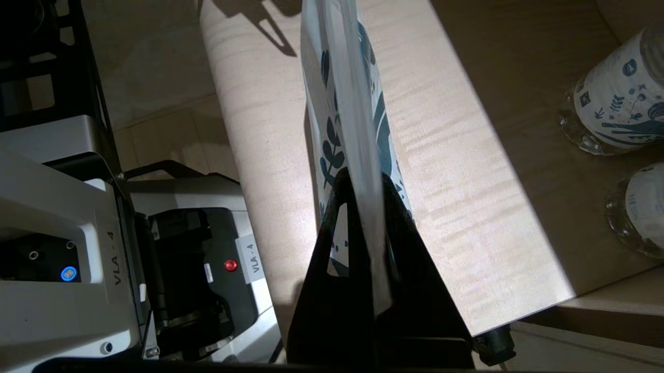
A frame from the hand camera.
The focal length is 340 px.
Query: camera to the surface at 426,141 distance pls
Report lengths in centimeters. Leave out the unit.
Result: 26.9
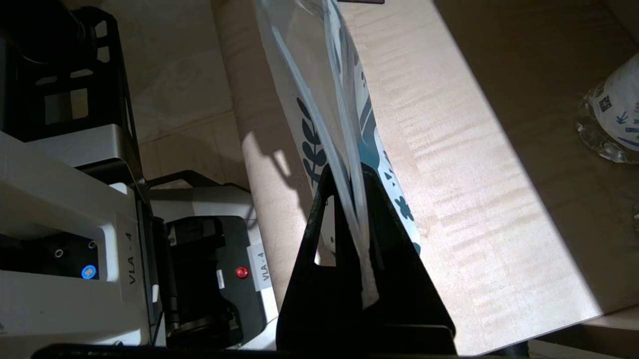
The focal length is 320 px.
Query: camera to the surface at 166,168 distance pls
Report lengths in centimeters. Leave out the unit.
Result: 110.4
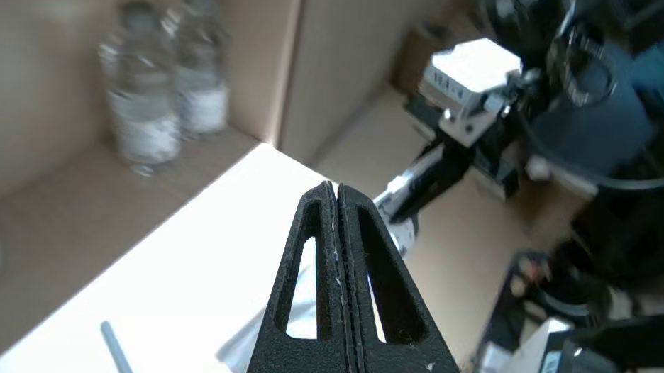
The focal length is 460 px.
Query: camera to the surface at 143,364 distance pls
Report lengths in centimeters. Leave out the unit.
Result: 36.4
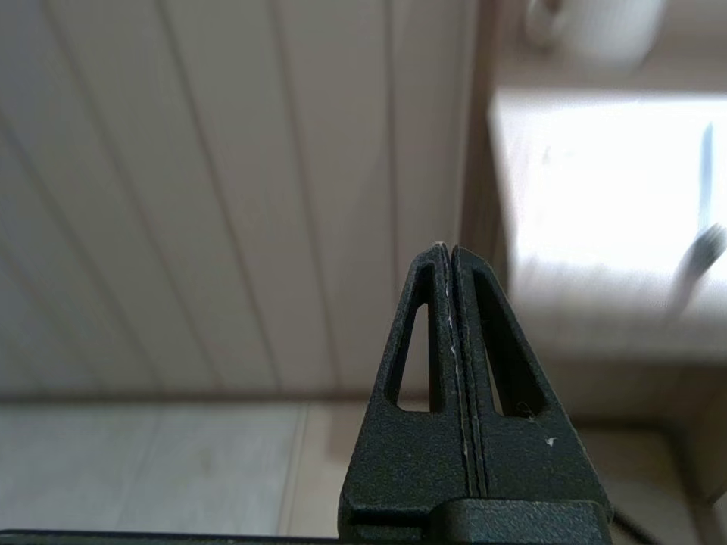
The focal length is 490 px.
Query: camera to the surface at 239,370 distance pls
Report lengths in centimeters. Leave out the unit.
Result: 112.1
